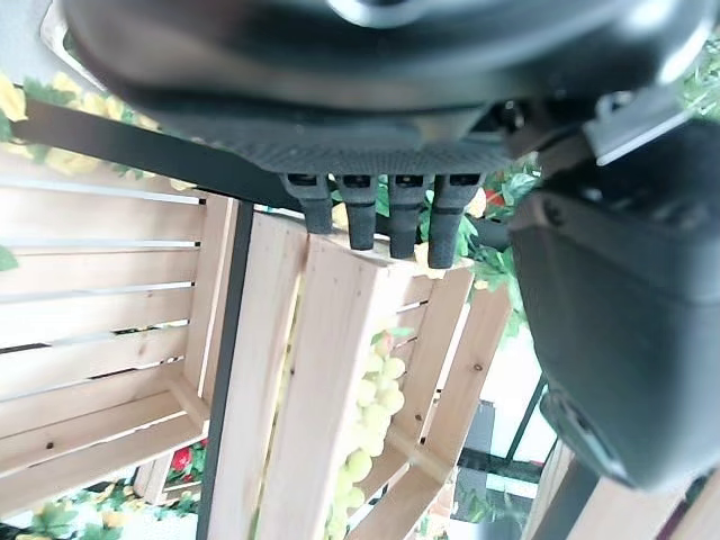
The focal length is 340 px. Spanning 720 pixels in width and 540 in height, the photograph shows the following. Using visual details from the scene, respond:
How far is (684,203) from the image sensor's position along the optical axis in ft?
0.185

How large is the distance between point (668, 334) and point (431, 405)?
582 mm

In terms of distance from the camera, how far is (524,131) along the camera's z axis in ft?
0.194

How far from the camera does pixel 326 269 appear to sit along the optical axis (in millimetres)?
231

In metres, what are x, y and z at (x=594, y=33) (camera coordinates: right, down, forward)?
(0.030, -0.034, 0.046)

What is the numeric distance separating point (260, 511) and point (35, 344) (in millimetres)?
353

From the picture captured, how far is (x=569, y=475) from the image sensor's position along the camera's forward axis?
339 mm

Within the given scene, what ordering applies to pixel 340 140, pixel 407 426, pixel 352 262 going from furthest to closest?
pixel 407 426 → pixel 352 262 → pixel 340 140

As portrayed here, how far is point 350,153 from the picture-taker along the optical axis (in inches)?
2.68

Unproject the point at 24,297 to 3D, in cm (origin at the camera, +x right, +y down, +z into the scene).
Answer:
(-40.4, 1.9, 38.9)

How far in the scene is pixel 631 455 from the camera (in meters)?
0.075

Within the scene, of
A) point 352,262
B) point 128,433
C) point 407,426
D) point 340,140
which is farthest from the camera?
point 407,426

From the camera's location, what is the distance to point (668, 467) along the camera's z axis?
2.81 inches

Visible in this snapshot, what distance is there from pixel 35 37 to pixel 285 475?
37.73 inches

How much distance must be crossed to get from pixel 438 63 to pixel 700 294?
6.0cm

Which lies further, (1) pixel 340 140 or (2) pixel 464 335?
(2) pixel 464 335

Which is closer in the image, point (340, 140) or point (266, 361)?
point (340, 140)

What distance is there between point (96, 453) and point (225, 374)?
0.262 meters

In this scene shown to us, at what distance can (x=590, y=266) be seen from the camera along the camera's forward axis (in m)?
0.070

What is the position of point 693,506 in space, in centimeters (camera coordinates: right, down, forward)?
(26.9, 19.2, 28.4)

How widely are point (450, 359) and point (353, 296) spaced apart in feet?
1.357

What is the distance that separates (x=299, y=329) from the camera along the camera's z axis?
0.831 feet
